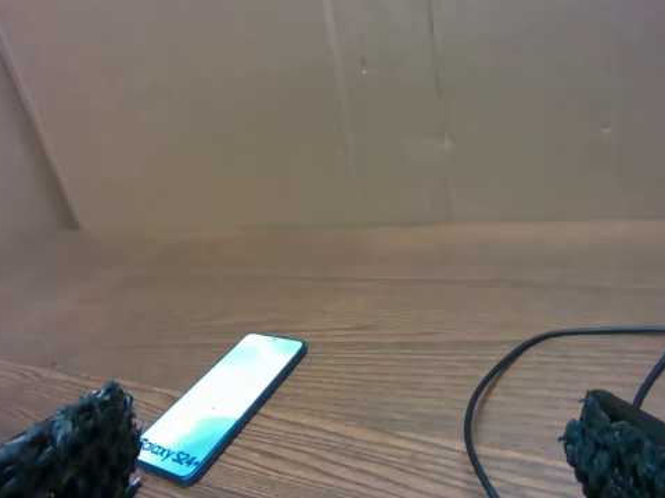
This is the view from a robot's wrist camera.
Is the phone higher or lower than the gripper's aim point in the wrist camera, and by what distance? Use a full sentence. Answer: The gripper-frame vertical offset from the gripper line to the phone comes out to 0.207 metres down.
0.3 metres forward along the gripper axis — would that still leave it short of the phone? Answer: nope
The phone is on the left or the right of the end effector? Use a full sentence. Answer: To reach the phone, the hand has to go left.
